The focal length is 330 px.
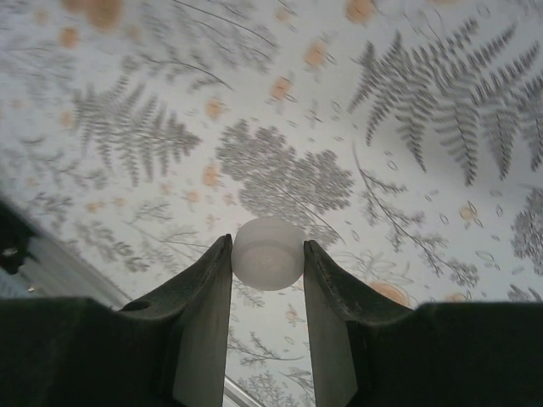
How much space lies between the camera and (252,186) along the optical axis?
11.14 inches

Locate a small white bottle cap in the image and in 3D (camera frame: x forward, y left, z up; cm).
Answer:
(268, 253), at (13.1, 0.2, -2.0)

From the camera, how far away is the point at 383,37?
23.0 cm

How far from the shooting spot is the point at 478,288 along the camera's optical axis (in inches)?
9.10

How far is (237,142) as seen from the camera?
0.924 ft

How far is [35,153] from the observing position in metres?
0.376

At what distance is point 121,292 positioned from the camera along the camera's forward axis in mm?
358

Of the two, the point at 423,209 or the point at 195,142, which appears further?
the point at 195,142

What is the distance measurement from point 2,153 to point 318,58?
1.283ft

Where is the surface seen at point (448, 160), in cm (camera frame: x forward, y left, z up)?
(22.6, -12.0, 2.8)

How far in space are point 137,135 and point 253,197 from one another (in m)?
0.133

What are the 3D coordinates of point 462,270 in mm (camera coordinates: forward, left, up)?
(233, -133, -48)

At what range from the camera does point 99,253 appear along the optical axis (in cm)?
36.1

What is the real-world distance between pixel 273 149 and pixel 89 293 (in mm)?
277

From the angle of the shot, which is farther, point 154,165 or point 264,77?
point 154,165

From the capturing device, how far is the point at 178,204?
313 millimetres

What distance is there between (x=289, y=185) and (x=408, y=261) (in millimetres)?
107
